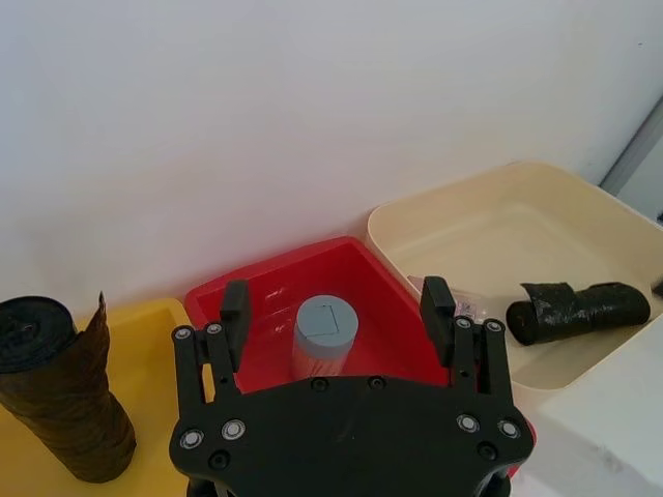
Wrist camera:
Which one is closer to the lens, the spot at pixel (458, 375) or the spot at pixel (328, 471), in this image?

The spot at pixel (328, 471)

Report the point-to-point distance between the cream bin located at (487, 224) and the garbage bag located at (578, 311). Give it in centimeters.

19.6 centimetres

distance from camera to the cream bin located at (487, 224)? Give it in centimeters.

60.9 centimetres

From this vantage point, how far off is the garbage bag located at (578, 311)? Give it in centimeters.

44.9 centimetres

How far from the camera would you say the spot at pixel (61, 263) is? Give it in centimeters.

29.1 centimetres

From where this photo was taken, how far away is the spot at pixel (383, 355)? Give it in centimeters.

40.9 centimetres

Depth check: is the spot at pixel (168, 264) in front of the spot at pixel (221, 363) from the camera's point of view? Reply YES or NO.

NO

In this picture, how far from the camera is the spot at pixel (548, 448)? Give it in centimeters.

37.3 centimetres

